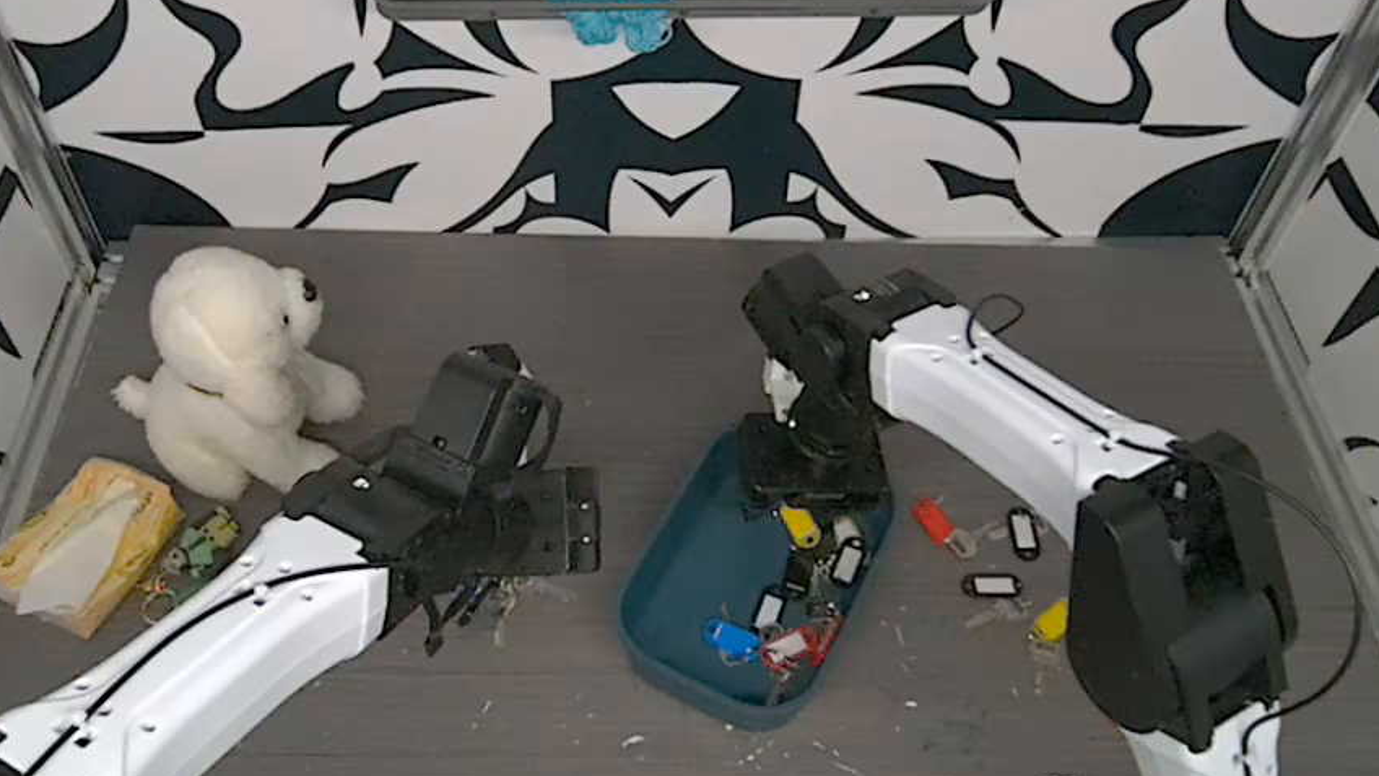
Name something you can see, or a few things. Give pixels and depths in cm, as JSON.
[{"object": "white teddy bear", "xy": [234, 394], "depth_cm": 92.3}]
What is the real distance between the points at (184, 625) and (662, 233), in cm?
79.4
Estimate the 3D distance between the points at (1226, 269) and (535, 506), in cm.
83.4
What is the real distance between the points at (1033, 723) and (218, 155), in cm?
87.3
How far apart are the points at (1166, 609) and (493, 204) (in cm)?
81.4
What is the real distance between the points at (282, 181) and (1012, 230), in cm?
73.0
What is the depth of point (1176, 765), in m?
0.598
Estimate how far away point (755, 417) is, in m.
0.905
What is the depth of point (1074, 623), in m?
0.611
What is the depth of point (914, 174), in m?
1.212
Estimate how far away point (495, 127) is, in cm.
115.6
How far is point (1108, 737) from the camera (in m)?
0.924
